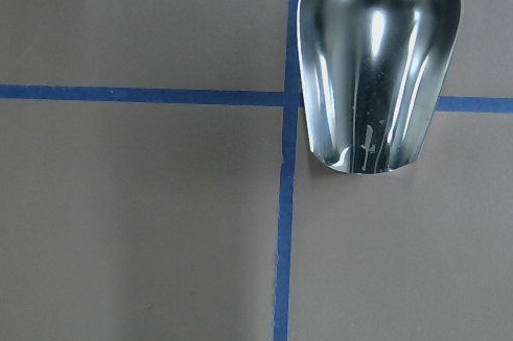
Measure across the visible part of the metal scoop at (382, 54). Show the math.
Real span: about 9.3 cm
Edge pixels: (298, 54), (451, 54)
Span in pixels = 451 - 298 = 153 px
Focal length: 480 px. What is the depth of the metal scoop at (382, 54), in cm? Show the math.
Depth = focal length * real span / span in pixels = 480 * 9.3 / 153 = 29.2 cm
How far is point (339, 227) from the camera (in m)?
0.33
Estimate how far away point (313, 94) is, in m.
0.30
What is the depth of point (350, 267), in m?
0.33
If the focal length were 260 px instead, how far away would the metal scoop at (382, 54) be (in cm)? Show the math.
Depth = focal length * real span / span in pixels = 260 * 9.3 / 153 = 15.8 cm
